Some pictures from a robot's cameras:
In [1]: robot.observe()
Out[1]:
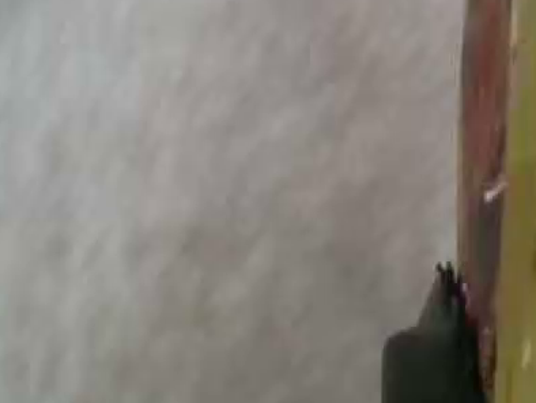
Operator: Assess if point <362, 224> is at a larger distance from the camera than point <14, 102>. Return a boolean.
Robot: False
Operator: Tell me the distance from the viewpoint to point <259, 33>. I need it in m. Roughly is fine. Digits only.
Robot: 0.17
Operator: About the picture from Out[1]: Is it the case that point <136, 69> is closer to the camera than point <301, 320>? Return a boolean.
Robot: False
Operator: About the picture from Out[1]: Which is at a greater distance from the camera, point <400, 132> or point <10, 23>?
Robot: point <10, 23>
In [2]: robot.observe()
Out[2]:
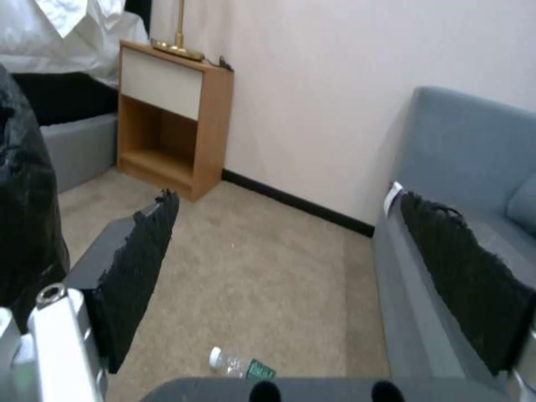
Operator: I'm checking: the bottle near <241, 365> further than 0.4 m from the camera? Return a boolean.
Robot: True
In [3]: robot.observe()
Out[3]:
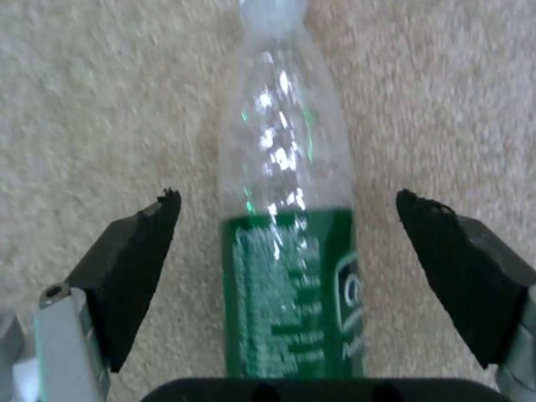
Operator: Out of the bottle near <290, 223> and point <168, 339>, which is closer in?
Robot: bottle near <290, 223>
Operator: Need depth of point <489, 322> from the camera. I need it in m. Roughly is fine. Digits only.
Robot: 0.08
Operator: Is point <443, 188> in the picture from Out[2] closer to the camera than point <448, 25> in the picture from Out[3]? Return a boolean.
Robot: False
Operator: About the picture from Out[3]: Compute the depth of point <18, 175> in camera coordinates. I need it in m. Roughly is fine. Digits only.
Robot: 0.15
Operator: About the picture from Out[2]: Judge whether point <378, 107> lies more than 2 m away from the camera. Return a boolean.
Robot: False
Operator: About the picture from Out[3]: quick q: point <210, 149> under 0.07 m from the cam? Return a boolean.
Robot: False
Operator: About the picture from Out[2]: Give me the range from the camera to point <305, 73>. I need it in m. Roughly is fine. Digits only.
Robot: 1.30
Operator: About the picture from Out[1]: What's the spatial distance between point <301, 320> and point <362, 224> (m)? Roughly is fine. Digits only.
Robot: 0.02
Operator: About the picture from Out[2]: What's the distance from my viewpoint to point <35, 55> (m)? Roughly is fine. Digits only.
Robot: 0.85
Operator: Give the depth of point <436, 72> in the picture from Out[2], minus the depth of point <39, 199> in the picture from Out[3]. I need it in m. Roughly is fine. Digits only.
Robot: 1.00
